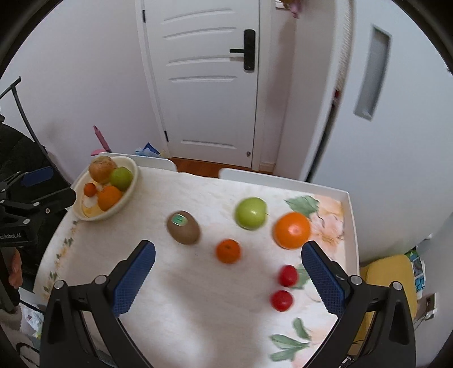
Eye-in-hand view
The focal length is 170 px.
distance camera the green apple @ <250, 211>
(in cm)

The green apple @ <250, 211> sits about 26.6 centimeters away.

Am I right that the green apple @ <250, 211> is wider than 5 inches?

No

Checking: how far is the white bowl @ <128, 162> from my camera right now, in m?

Roughly 0.384 meters from the viewpoint.

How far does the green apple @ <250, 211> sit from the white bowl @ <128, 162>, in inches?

They're about 12.9 inches apart.

